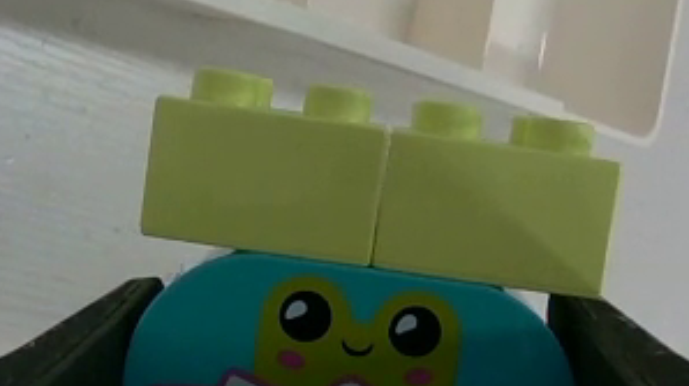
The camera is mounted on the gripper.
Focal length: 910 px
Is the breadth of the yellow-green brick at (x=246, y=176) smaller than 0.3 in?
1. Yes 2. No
2.
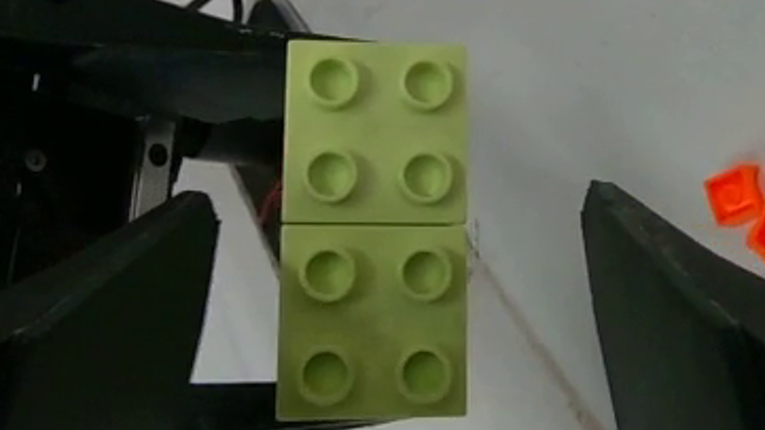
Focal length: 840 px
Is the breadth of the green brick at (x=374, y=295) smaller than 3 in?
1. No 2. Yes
2.
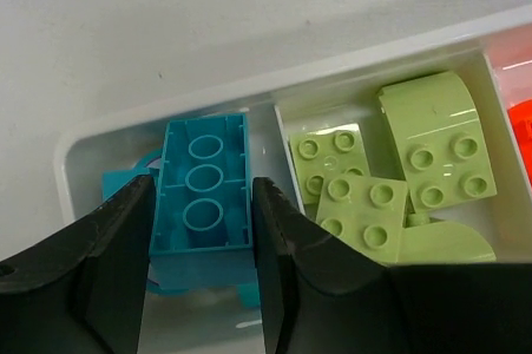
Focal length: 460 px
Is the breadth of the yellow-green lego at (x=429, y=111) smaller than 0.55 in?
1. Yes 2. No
2.
